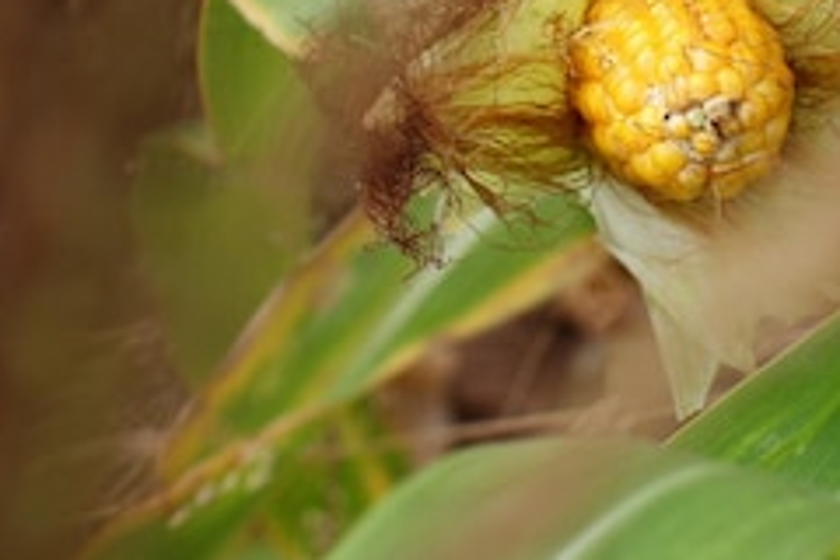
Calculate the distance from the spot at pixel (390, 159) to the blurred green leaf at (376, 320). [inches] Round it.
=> It's about 7 in.
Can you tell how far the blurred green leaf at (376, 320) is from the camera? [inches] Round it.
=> Around 30 in.
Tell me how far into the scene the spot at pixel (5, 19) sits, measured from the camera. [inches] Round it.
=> Estimated at 12 in.
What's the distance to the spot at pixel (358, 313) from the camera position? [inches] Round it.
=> I'd say 30 in.
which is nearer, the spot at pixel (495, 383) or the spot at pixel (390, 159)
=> the spot at pixel (390, 159)
